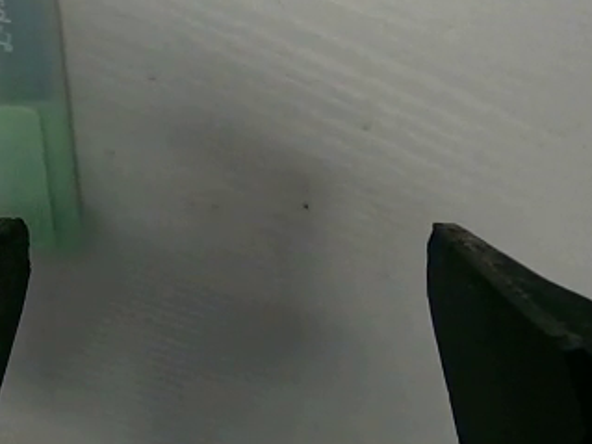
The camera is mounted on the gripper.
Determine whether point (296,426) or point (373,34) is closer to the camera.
point (373,34)
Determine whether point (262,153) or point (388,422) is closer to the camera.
point (262,153)
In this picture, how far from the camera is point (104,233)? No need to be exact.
9 inches
